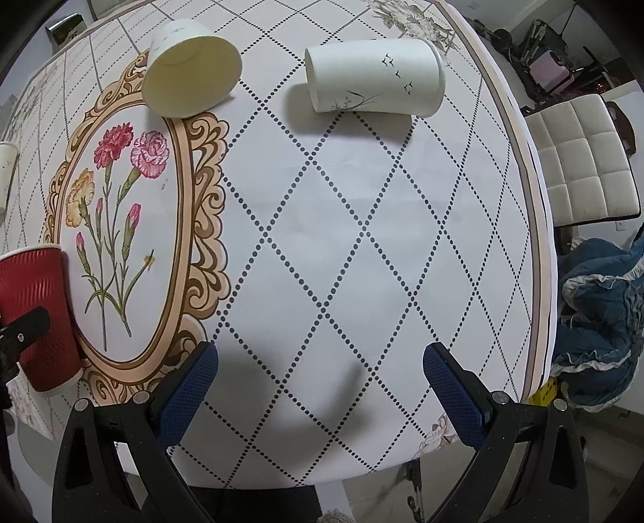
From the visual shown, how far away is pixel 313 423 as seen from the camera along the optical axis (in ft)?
0.541

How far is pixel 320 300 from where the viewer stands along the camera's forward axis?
0.541 feet

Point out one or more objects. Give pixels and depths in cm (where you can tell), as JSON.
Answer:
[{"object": "white chair", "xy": [584, 165]}, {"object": "round table", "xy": [362, 241], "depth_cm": 16.9}]

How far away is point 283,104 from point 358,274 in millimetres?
144

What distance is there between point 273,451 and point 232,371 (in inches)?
3.10

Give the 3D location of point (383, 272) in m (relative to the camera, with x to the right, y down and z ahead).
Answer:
(0.045, -0.001, 0.172)

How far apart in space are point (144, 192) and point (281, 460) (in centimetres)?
23.7

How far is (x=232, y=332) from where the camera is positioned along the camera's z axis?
156 mm

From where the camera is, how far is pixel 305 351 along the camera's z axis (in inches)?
6.45

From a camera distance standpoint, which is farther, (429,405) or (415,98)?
(429,405)

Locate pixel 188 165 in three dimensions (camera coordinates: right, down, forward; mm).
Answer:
(-95, -78, 149)

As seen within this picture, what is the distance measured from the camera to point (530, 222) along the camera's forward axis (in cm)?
20.0

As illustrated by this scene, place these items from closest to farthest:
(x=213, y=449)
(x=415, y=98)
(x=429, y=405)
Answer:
(x=415, y=98)
(x=213, y=449)
(x=429, y=405)

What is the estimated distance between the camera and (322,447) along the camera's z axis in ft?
0.544

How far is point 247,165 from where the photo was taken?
6.15 inches

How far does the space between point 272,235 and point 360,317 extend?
0.082 metres

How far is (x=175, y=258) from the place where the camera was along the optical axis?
150 mm
